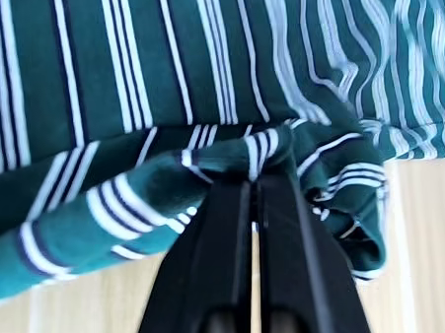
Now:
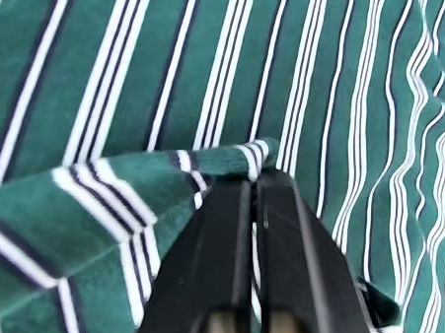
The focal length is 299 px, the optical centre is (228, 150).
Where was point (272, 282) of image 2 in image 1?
on the gripper
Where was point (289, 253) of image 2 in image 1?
on the gripper
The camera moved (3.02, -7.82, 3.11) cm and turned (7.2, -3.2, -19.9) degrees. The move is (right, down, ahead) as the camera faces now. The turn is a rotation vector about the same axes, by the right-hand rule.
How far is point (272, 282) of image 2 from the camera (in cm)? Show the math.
Same point in image 1: it moves with the camera, so can't triangulate
Depth ≈ 5.8 cm
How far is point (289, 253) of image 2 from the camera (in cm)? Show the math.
Same point in image 1: it moves with the camera, so can't triangulate
Depth ≈ 6.2 cm
